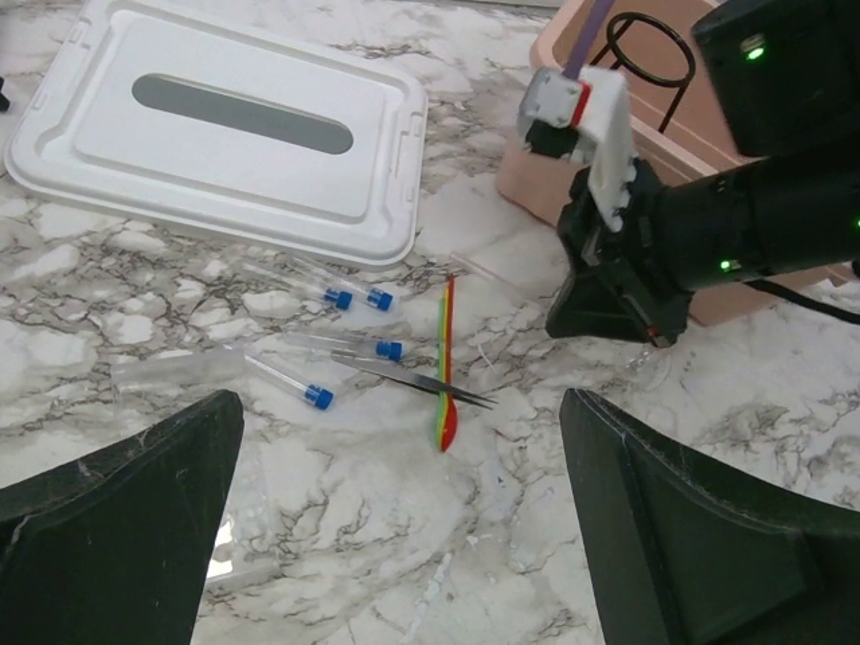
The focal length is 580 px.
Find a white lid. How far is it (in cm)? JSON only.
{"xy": [214, 128], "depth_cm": 44.8}
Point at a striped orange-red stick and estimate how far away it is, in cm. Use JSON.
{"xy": [444, 363], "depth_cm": 43.2}
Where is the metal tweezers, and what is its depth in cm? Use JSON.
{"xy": [415, 383], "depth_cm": 41.9}
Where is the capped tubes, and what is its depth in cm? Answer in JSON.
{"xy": [315, 391], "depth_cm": 39.0}
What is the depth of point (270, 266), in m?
0.428
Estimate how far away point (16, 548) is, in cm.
6.5
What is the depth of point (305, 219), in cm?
44.0
